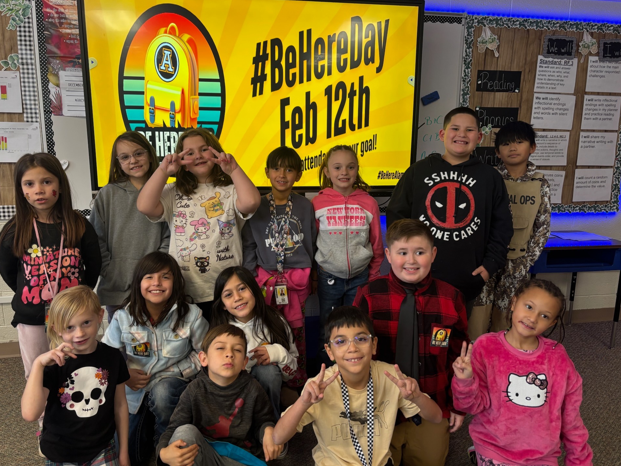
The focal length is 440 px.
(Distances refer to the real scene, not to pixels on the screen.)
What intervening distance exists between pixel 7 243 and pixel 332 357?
1.47 m

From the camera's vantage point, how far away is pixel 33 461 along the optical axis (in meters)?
1.85

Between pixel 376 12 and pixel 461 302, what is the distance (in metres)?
1.91

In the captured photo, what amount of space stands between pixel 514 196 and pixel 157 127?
2.10 meters

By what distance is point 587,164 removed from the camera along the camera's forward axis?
11.1 ft

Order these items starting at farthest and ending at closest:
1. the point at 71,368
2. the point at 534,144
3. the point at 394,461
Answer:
the point at 534,144, the point at 394,461, the point at 71,368

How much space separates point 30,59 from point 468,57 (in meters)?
2.81

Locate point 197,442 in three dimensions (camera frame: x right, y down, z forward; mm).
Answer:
(-380, 703, 1473)

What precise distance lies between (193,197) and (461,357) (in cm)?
136

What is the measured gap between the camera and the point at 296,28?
2.70 metres

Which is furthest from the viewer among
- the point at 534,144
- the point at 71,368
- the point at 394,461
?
the point at 534,144

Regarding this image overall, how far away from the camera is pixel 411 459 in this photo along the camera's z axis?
1796mm

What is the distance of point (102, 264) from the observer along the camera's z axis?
7.00 feet

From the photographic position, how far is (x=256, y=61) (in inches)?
106

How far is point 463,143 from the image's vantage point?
2141 mm

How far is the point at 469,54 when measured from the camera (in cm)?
305

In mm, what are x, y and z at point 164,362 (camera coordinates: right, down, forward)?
(-622, 549, 1873)

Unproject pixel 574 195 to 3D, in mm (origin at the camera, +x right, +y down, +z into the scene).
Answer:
(2033, -292, 3399)

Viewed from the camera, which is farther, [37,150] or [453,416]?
[37,150]

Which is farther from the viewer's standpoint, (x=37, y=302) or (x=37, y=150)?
(x=37, y=150)

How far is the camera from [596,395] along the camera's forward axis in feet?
7.97

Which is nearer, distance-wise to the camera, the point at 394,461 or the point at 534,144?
the point at 394,461

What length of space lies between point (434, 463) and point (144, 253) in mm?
1597
